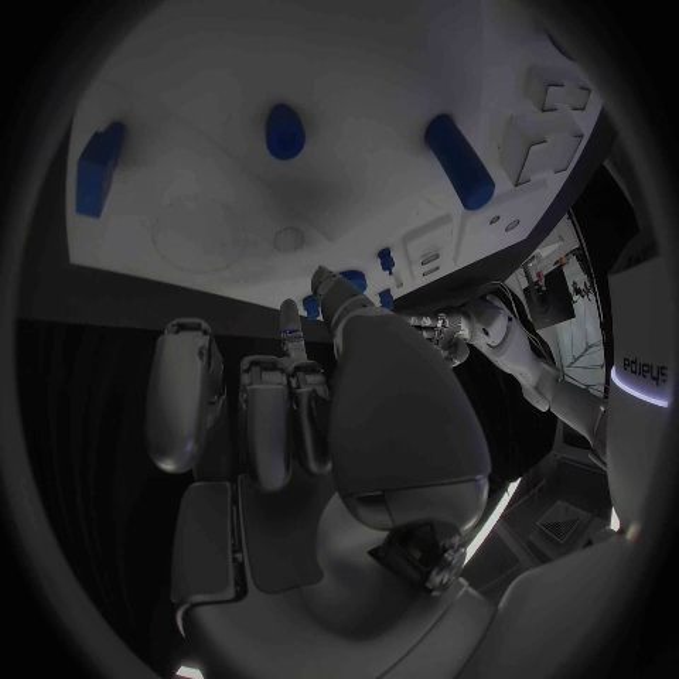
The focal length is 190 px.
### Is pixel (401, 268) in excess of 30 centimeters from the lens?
no

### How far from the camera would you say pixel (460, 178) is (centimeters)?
Around 5.7 centimeters.

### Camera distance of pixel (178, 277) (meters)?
Somewhere near 0.118 meters.

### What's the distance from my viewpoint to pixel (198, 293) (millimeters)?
Roughly 148 millimeters from the viewpoint.

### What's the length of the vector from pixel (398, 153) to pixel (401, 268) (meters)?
Estimated: 0.161 meters.

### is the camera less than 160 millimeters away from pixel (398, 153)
yes

